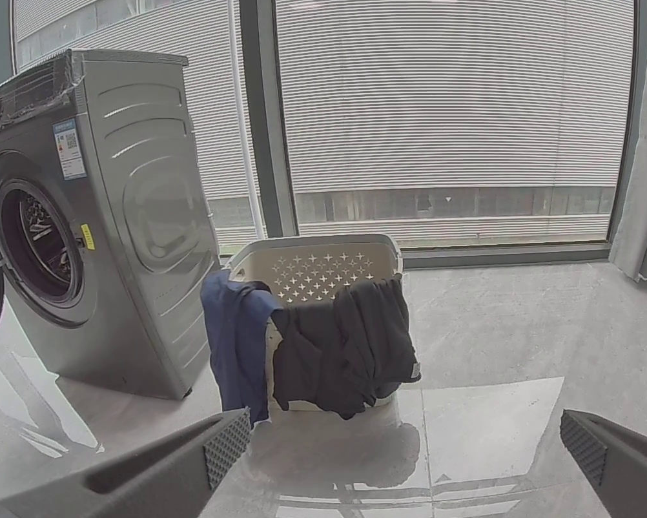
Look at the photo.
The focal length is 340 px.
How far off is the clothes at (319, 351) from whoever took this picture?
61.9cm
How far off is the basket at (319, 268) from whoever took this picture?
86.8cm
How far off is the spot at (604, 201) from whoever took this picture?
113.1cm
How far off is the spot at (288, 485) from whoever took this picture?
61.8cm
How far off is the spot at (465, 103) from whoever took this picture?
108.8cm
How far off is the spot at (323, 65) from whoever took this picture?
112.7cm
